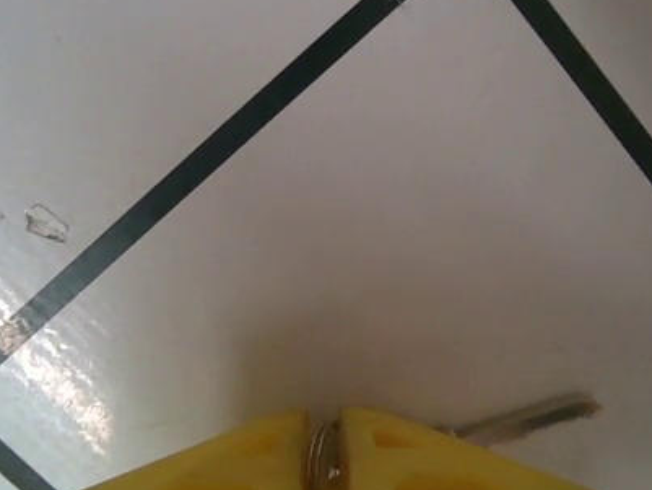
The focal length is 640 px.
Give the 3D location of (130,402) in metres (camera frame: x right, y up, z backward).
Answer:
(-0.029, -0.023, -0.095)

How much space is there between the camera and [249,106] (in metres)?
0.086

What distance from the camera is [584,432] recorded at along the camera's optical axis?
10.2cm

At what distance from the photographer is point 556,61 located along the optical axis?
8.8cm

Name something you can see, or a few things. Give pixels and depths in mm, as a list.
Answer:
- keys (530, 420): 101 mm

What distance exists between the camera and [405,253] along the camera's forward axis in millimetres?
93

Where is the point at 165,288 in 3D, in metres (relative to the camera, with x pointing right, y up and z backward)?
(-0.023, -0.006, -0.091)

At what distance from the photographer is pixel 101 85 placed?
0.084 metres

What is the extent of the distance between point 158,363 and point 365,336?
30 mm

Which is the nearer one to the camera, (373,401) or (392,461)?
(392,461)

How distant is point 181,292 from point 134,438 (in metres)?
0.024

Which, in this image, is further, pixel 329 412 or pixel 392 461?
pixel 329 412

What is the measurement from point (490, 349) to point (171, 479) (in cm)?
5.0

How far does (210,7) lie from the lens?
0.083 metres

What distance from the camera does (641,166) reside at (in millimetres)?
93

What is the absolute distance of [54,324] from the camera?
9.1 cm

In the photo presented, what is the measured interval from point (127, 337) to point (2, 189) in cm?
2.7

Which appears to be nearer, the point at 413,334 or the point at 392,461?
the point at 392,461
